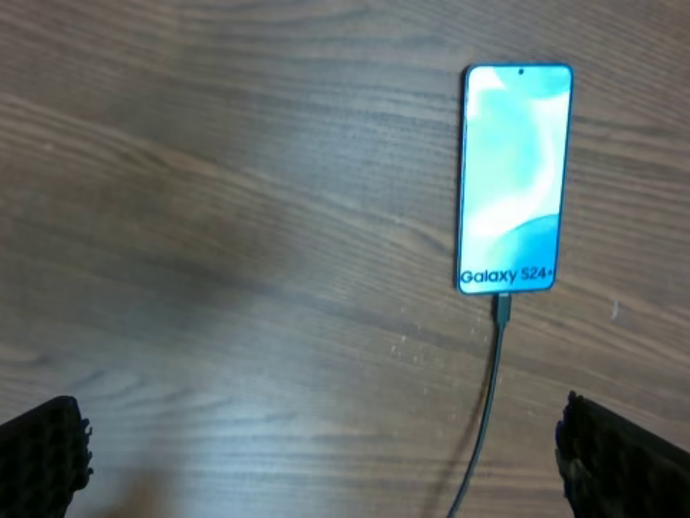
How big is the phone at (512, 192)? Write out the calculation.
Actual size: about 15.5 cm
Opposite edges: (509, 291), (518, 64)
Apparent size = sqrt((518 - 509)^2 + (291 - 64)^2) = 227 px
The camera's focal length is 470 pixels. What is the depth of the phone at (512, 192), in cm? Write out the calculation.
Distance = focal length * actual size / apparent size = 470 * 15.5 / 227 = 32.1 cm
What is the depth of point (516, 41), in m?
0.310
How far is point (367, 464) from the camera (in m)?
0.371
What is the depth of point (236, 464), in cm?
35.9
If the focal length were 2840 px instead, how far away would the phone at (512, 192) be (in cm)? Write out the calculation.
Distance = focal length * actual size / apparent size = 2840 * 15.5 / 227 = 193.9 cm
